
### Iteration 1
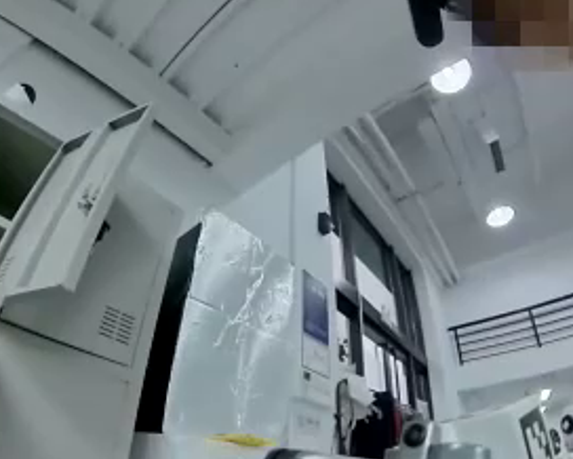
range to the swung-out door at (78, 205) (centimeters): 40.3
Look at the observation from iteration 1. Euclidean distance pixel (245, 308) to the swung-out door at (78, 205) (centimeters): 56.4
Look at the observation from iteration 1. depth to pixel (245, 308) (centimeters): 86.8

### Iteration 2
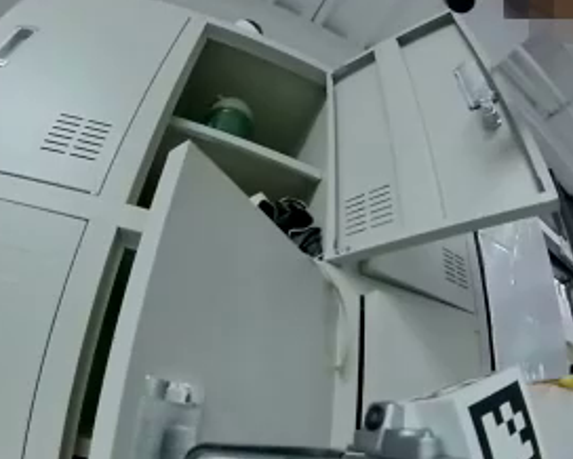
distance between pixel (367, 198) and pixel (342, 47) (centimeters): 135.5
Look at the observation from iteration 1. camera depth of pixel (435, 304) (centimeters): 485.4
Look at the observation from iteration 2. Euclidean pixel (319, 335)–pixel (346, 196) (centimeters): 20.6
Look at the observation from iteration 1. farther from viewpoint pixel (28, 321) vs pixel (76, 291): pixel (76, 291)
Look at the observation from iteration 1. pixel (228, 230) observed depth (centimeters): 95.6
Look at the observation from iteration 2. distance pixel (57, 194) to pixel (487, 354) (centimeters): 63.4
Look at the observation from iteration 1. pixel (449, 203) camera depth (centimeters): 464.5
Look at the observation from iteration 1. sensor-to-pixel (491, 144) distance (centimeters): 366.8
